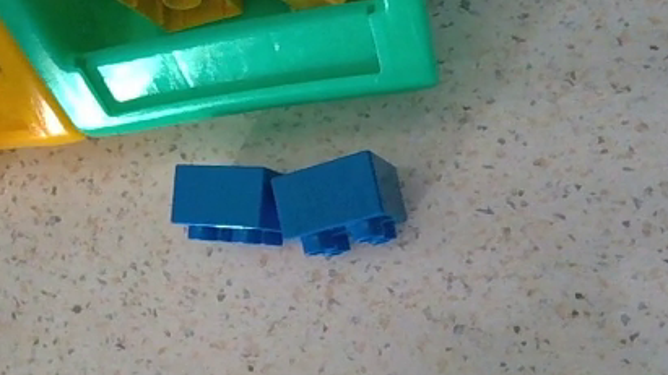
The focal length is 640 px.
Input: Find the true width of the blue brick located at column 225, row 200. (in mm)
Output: About 33 millimeters.
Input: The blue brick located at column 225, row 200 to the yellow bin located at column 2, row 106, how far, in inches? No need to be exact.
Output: Looks like 3 inches.
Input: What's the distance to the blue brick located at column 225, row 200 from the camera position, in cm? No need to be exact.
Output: Close to 19 centimeters.
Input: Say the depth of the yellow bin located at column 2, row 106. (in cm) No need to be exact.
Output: Somewhere near 21 centimeters.
